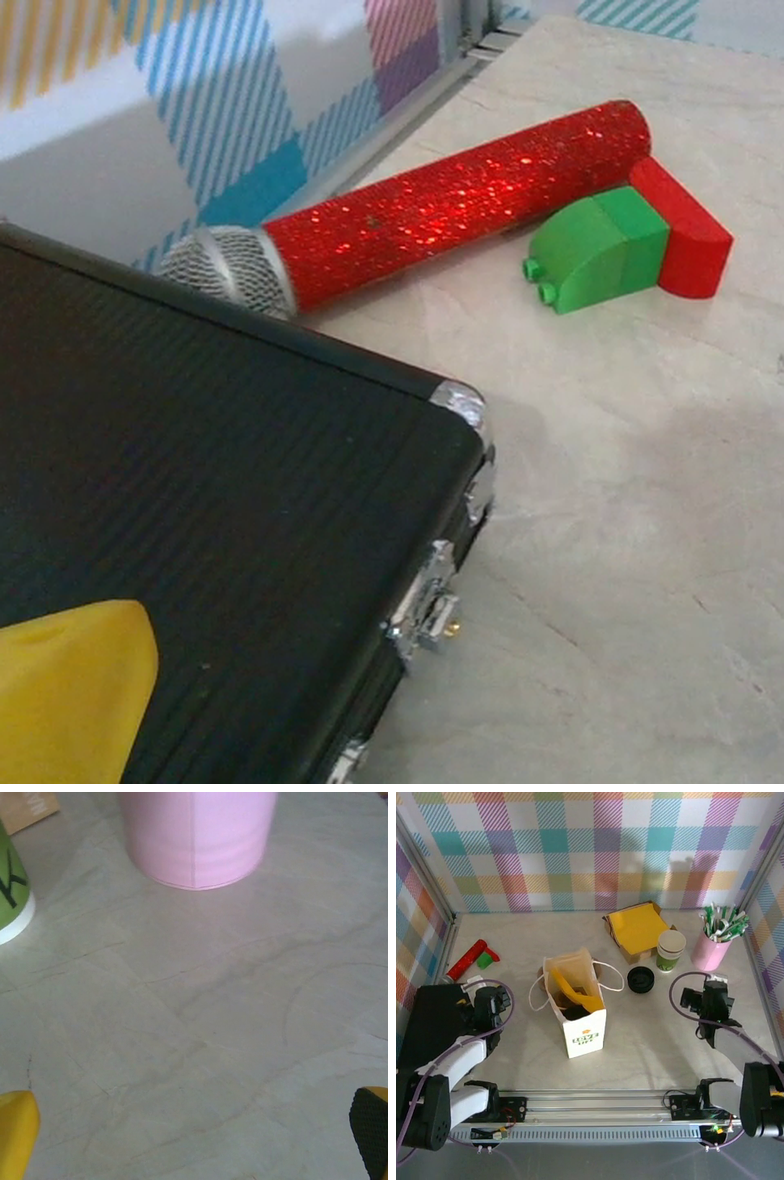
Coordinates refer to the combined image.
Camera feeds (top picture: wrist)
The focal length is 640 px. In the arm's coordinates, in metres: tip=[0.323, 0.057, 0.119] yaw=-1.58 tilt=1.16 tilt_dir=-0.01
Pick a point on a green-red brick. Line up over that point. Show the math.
Green-red brick: pixel (624, 245)
Spot straight below the gripper: (472, 772)
Gap right in the image ≈ 0.062 m
Gap up in the image ≈ 0.178 m
Image right, in the arm's axes = (cos(yaw), sin(yaw)) = (cos(-1.58), sin(-1.58)) = (-0.009, -1.000)
Image up, in the arm's axes = (-sin(yaw), cos(yaw)) = (1.000, -0.009)
Move = gap right × image right + gap up × image up = 0.062 × (-0.009, -1.000) + 0.178 × (1.000, -0.009) = (0.177, -0.064) m
New position = tip + move = (0.323, 0.057) + (0.177, -0.064) = (0.500, -0.007) m
Distance to move = √(0.177² + (-0.064)²) = 0.188 m
Lined up before moving (within 0.02 m)? 0.188 ≥ 0.02, so no
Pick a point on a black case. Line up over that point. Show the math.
Black case: pixel (169, 542)
Spot straight below the gripper: (472, 772)
Gap right in the image ≈ -0.066 m
Gap up in the image ≈ 0.033 m
Image right, in the arm's axes = (cos(yaw), sin(yaw)) = (cos(-1.58), sin(-1.58)) = (-0.009, -1.000)
Image up, in the arm's axes = (-sin(yaw), cos(yaw)) = (1.000, -0.009)
Move = gap right × image right + gap up × image up = -0.066 × (-0.009, -1.000) + 0.033 × (1.000, -0.009) = (0.034, 0.066) m
New position = tip + move = (0.323, 0.057) + (0.034, 0.066) = (0.357, 0.123) m
Distance to move = √(0.034² + 0.066²) = 0.074 m
Lined up before moving (within 0.02 m)? 0.074 ≥ 0.02, so no
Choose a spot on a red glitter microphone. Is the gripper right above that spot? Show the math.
Red glitter microphone: pixel (447, 203)
Spot straight below the gripper: (472, 772)
Gap right in the image ≈ -0.009 m
Gap up in the image ≈ 0.203 m
Image right, in the arm's axes = (cos(yaw), sin(yaw)) = (cos(-1.58), sin(-1.58)) = (-0.009, -1.000)
Image up, in the arm's axes = (-sin(yaw), cos(yaw)) = (1.000, -0.009)
Move = gap right × image right + gap up × image up = -0.009 × (-0.009, -1.000) + 0.203 × (1.000, -0.009) = (0.203, 0.007) m
New position = tip + move = (0.323, 0.057) + (0.203, 0.007) = (0.526, 0.064) m
Distance to move = √(0.203² + 0.007²) = 0.203 m
Lined up (within 0.02 m)? 0.203 ≥ 0.02, so no
